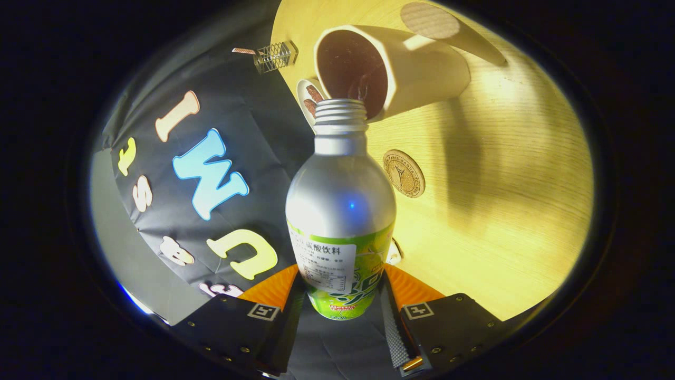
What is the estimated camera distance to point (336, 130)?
7.6 centimetres

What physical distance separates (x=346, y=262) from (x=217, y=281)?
1010 millimetres

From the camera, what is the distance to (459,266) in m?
0.271

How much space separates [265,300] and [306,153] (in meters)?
0.616

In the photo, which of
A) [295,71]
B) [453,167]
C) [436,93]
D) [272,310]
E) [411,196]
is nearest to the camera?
[272,310]

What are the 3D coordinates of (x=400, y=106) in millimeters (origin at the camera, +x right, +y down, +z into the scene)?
(35, -63, 88)

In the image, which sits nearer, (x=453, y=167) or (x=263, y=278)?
(x=453, y=167)

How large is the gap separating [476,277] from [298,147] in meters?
0.705

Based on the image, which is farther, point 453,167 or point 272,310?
point 453,167

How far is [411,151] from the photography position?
0.788 ft

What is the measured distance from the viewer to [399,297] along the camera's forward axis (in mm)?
81

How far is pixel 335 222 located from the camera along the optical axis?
0.073 meters

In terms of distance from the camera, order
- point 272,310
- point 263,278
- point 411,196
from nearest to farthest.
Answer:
point 272,310
point 411,196
point 263,278

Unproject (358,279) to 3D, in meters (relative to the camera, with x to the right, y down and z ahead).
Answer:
(0.009, 0.057, 0.092)

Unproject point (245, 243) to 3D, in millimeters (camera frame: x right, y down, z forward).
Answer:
(-422, 229, 638)

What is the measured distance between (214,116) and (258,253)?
69.9cm

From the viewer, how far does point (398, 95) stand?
0.246 feet

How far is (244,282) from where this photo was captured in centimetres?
68.3

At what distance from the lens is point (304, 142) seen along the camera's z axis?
615 millimetres

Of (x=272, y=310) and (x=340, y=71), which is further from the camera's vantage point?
(x=340, y=71)

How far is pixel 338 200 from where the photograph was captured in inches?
2.89

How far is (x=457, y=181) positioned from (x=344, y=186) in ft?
0.641

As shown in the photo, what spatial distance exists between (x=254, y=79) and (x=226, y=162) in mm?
420
